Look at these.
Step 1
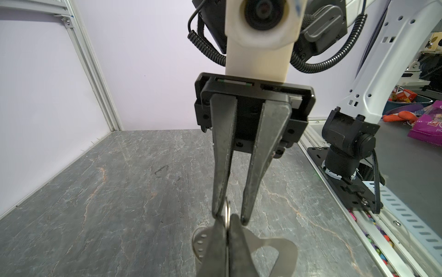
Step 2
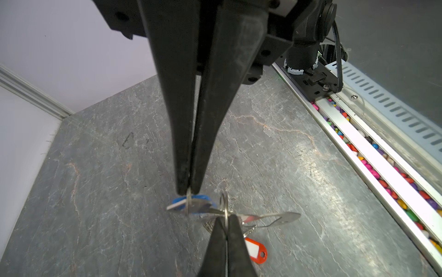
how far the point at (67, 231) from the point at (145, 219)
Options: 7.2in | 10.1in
7.2in
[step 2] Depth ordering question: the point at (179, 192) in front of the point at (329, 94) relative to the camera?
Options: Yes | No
Yes
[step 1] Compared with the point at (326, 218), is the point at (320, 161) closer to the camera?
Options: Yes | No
No
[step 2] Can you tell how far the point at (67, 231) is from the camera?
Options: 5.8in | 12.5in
12.5in
